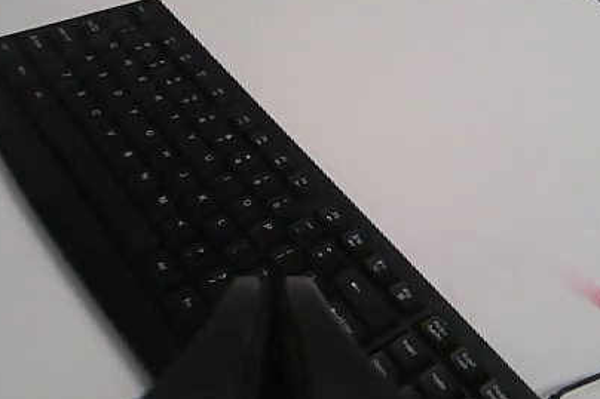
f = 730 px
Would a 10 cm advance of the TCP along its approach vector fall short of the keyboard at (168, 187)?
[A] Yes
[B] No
A
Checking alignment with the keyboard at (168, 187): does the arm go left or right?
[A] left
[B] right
A
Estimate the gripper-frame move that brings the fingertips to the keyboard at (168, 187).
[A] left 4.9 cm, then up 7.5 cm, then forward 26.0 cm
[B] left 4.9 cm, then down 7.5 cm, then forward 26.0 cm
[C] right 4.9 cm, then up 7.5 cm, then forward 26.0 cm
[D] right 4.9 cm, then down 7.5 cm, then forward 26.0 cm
B
